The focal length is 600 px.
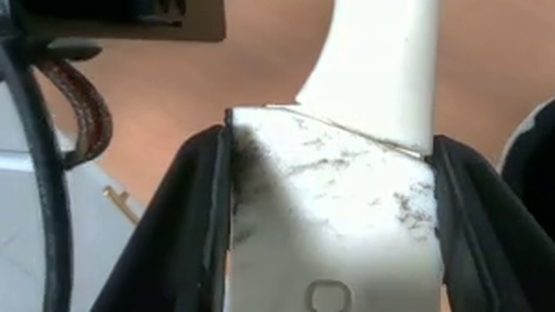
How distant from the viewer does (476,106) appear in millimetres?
492

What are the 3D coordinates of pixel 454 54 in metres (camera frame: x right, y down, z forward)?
(0.157, -0.090, 0.532)

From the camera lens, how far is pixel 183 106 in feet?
1.966

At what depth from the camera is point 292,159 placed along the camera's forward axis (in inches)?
4.71

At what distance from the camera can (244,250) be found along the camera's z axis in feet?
0.392

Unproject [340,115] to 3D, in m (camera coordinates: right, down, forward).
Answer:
(0.012, -0.008, 0.120)

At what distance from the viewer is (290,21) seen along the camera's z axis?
0.631 m

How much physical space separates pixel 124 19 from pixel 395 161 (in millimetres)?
63

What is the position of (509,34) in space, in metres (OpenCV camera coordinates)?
(0.206, -0.108, 0.531)

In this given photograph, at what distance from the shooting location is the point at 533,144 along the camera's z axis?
0.229m

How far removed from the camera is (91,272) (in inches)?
47.66

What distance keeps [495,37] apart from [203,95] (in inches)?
10.98

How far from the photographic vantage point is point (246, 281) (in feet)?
0.390

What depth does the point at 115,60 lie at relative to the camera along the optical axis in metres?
0.674
